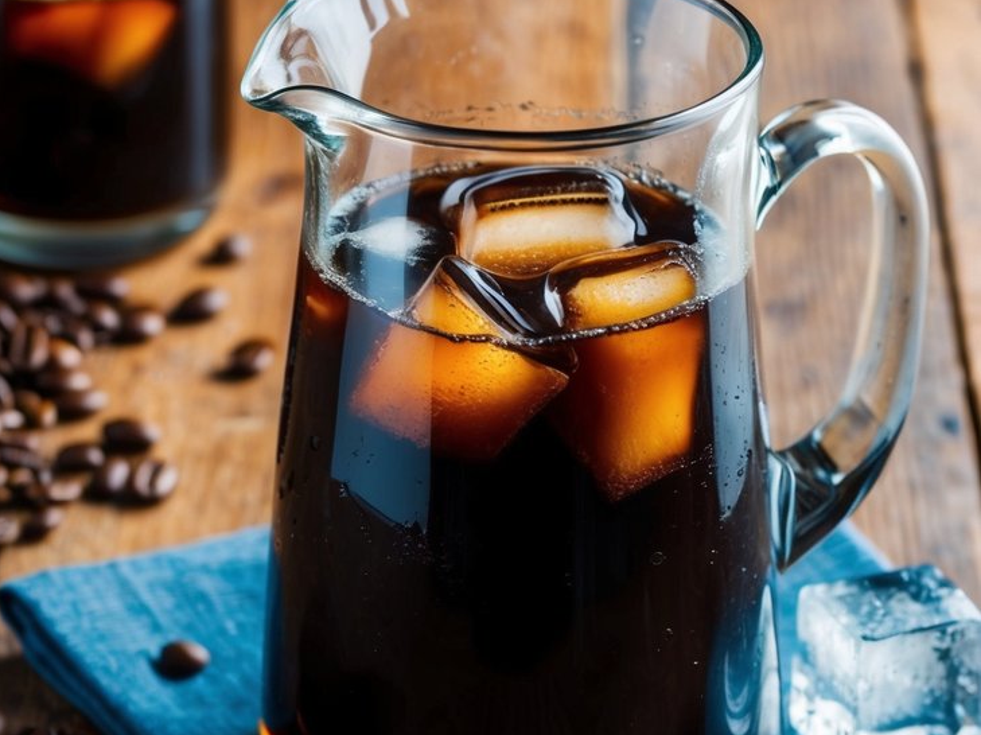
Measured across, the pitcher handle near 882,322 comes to 3 cm.
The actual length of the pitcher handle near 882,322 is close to 8 cm.
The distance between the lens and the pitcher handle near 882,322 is 60 cm.
